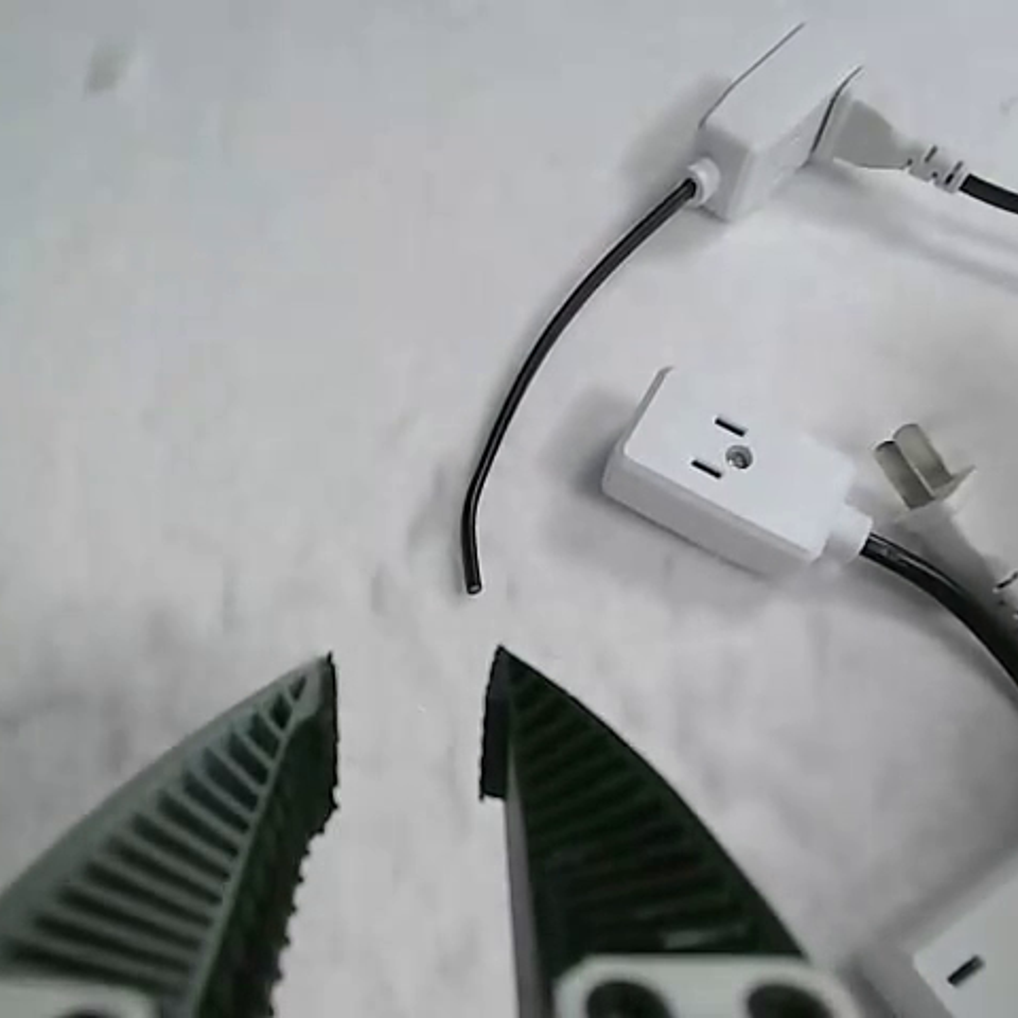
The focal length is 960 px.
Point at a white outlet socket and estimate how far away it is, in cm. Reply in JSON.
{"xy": [732, 467], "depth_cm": 21.1}
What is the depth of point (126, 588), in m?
0.231
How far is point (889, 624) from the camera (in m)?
0.214
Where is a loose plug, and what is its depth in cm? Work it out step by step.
Pixel: (919, 463)
Endpoints: (897, 431), (997, 613)
Size in the image = √((997 - 897)² + (613 - 431)²) = 208 px
Real size ≈ 4.5 cm
Depth = focal length · real size / size in the image = 960 · 4.5 / 208 = 20.8 cm
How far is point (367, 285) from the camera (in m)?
0.265
